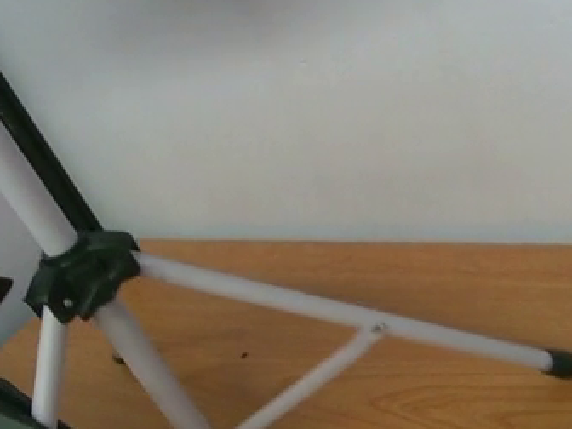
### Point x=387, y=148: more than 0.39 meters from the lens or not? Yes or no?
Yes.

